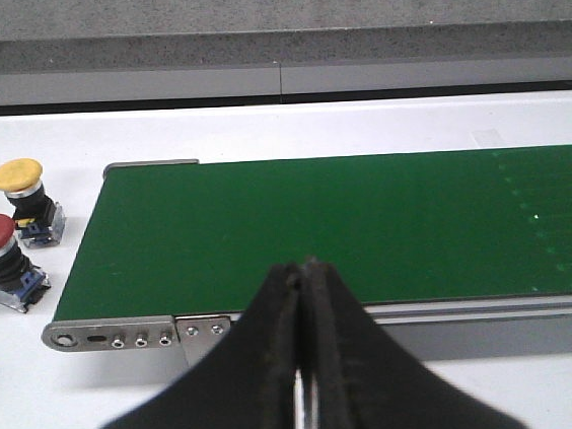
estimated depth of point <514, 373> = 350 millimeters
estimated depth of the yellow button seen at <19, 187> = 403 millimeters
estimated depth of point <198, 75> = 580 millimeters
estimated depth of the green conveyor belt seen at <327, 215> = 371 millimeters
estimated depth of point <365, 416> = 64 millimeters
